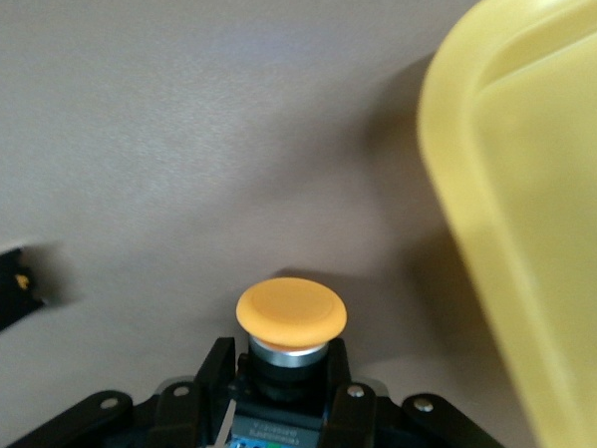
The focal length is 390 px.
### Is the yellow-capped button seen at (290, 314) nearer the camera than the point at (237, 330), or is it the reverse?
yellow-capped button seen at (290, 314)

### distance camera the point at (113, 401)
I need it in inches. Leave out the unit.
4.4

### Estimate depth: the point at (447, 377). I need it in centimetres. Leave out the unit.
16.6

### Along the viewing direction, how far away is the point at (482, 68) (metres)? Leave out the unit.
0.108

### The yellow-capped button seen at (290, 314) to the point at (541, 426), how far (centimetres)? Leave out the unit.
10.1

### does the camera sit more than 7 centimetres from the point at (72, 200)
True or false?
true

